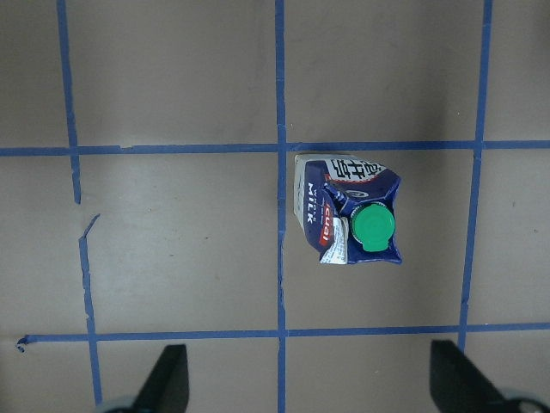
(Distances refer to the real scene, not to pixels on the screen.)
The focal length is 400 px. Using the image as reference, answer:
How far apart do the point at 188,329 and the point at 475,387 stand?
1.479 ft

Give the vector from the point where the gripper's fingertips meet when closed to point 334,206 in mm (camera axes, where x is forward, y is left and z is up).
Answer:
(136, -31, 58)

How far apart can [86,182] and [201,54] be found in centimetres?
20.3

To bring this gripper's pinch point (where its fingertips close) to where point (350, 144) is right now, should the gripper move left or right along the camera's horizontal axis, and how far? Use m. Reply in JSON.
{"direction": "right", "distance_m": 0.075}

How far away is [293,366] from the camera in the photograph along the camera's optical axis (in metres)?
0.530

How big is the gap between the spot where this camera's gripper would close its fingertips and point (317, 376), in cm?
41.3

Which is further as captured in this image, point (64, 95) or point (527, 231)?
point (527, 231)

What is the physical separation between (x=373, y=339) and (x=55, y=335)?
41.2 centimetres

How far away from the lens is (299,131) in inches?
18.53

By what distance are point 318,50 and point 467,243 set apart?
0.300m

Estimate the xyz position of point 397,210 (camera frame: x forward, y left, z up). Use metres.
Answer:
(0.493, -0.149, -0.005)

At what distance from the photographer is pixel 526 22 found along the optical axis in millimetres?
454

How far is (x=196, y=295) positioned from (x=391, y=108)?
0.330 metres

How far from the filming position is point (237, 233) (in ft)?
1.616

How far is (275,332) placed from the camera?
520 mm

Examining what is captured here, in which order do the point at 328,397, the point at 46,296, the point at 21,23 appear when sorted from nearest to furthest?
the point at 21,23, the point at 46,296, the point at 328,397

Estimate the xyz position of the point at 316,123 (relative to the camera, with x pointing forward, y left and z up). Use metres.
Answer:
(0.470, -0.047, 0.097)

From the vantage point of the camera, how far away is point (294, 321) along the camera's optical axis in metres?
0.518

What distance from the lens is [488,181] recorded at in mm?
489

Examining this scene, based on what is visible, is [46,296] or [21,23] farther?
[46,296]

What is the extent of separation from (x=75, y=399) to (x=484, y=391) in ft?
1.876

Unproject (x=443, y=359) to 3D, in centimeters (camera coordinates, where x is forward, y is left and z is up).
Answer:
(13.3, -5.6, -5.1)

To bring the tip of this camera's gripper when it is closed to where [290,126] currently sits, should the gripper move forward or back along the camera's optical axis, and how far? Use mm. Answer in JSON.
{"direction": "forward", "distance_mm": 309}

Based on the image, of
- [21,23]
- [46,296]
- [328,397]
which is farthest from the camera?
[328,397]

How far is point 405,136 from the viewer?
0.476 meters

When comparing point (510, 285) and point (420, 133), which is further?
point (510, 285)

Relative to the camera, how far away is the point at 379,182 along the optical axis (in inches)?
12.56
